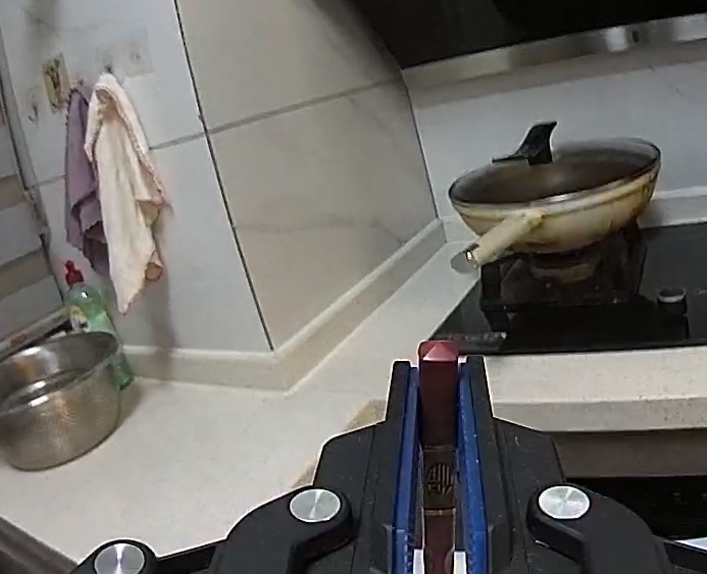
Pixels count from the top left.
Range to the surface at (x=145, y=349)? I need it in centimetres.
Around 101 centimetres.
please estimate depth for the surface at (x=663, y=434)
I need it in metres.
Roughly 0.62 metres.
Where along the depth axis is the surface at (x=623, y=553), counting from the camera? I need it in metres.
Depth: 0.07 metres.
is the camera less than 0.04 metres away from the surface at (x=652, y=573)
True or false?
False.
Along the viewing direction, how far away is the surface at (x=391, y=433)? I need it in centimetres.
10 centimetres.
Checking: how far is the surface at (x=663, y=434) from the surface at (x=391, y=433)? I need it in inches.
Approximately 25 inches.
